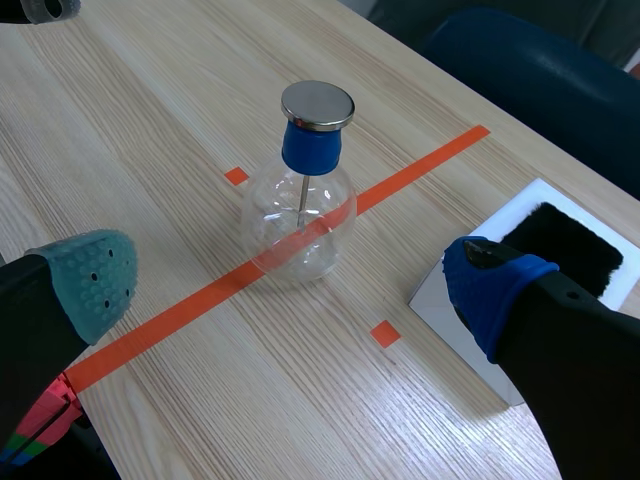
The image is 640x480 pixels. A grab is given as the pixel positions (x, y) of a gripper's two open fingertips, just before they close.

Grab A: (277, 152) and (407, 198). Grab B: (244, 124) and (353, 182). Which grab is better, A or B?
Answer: B

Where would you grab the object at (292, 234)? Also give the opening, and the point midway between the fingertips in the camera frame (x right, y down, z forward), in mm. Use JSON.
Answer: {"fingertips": [[248, 124], [371, 167]], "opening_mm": 89, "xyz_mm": [-12, -63, 265]}

